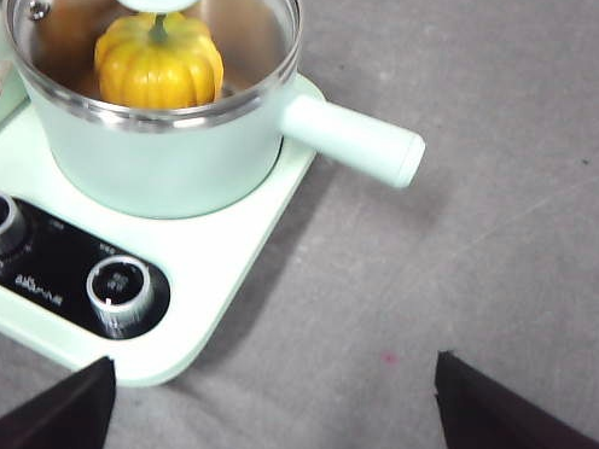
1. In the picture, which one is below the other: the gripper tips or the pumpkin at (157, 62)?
The gripper tips.
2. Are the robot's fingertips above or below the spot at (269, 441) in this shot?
Above.
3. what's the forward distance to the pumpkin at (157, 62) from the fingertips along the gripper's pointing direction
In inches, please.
9.6 inches.
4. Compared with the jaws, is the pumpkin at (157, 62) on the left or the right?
Left.
